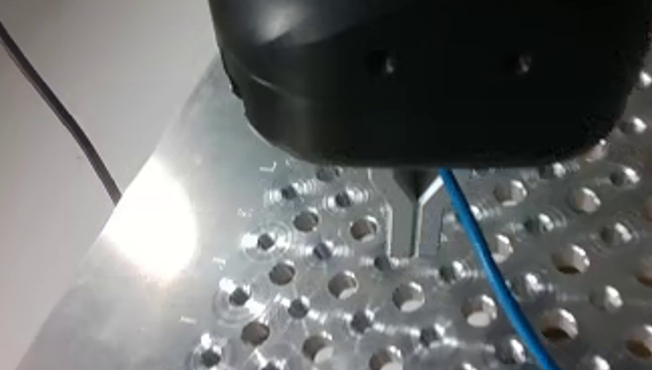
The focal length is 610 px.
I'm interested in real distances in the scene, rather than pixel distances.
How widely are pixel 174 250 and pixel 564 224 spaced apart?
0.402 feet

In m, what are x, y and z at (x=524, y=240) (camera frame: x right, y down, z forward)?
(0.056, 0.016, 0.170)

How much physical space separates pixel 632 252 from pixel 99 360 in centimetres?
15.6

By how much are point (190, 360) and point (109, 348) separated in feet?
0.090

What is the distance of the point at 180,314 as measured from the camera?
0.188 metres

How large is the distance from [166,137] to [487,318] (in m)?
0.140

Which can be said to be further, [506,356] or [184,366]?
[184,366]

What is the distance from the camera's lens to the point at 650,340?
14.4 cm

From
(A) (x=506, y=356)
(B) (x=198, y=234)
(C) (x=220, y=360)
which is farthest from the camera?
(B) (x=198, y=234)

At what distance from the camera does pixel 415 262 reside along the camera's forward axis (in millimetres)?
176

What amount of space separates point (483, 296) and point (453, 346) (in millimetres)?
17

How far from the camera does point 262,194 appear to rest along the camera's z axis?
20.8 cm

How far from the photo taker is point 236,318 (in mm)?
182

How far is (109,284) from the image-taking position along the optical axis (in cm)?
20.2

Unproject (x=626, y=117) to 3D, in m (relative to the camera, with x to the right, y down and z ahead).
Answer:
(0.092, -0.021, 0.183)

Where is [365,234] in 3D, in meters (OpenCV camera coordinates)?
(0.012, 0.015, 0.187)

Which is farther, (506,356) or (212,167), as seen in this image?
(212,167)

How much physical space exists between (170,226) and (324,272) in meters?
0.060

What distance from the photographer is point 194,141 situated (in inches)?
9.13

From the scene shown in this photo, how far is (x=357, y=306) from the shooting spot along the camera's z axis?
17.3cm

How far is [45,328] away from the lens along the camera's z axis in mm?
198

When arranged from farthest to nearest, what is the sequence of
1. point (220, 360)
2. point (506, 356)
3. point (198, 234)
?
point (198, 234)
point (220, 360)
point (506, 356)

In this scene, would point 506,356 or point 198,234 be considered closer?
point 506,356
